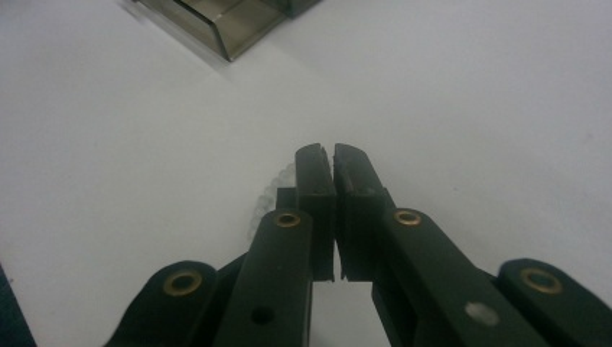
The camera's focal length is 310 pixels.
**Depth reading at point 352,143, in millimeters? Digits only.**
177

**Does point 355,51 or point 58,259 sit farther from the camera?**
point 355,51

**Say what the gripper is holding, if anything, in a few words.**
Nothing clearly visible

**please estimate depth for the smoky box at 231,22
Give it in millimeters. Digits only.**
201

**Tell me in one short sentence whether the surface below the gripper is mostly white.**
Yes, the surface is mostly white.

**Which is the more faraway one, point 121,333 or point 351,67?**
point 351,67

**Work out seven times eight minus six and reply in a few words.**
It equals fifty

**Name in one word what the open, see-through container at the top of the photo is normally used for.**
Storage

